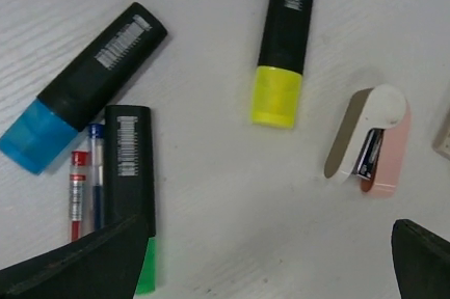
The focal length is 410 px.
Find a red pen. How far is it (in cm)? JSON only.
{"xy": [79, 157], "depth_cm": 21.9}
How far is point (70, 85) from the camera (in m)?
0.207
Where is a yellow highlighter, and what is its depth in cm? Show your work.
Pixel: (282, 56)
Endpoints: (263, 32), (306, 38)
Span in pixels = √((306 - 263)² + (38 - 32)²) = 43 px
Real span ≈ 2.5 cm
Depth = focal length × real span / span in pixels = 410 × 2.5 / 43 = 23.8 cm
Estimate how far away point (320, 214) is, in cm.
25.9
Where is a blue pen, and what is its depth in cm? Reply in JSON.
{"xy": [95, 129], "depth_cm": 21.8}
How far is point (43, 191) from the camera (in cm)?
22.1
